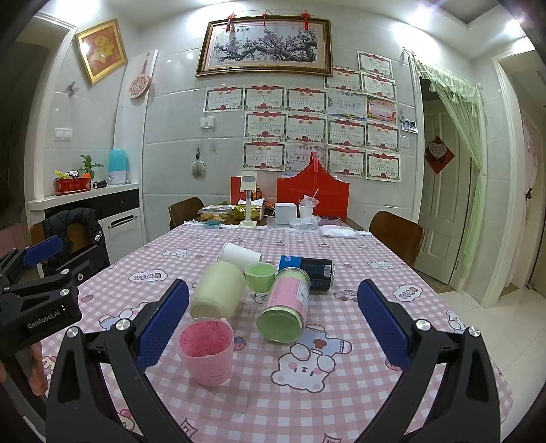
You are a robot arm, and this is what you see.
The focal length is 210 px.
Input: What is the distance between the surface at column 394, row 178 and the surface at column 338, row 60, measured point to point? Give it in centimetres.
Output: It comes to 95.2 centimetres.
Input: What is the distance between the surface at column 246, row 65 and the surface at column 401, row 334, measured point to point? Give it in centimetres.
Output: It comes to 161.1 centimetres.
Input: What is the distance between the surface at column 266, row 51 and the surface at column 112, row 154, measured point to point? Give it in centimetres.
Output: It comes to 137.9 centimetres.
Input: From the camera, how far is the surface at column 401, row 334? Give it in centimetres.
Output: It's roughly 6.3 centimetres from the lens.
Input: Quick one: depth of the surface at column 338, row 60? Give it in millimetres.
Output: Roughly 1126 millimetres from the viewpoint.
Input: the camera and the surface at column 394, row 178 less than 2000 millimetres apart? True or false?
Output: true
